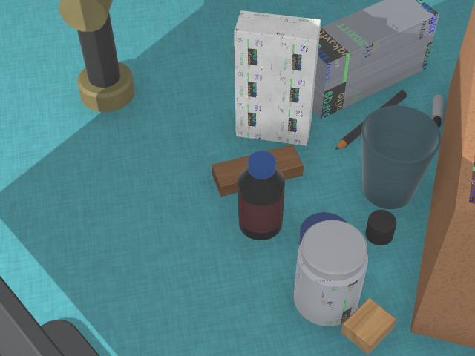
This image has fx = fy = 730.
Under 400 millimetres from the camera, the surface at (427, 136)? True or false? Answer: False
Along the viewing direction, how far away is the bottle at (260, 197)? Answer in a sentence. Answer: That's 803 millimetres.
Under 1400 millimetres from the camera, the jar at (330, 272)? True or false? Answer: True
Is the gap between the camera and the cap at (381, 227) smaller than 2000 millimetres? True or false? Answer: True
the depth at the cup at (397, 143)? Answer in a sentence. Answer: The camera is 896 millimetres from the cup at (397, 143).
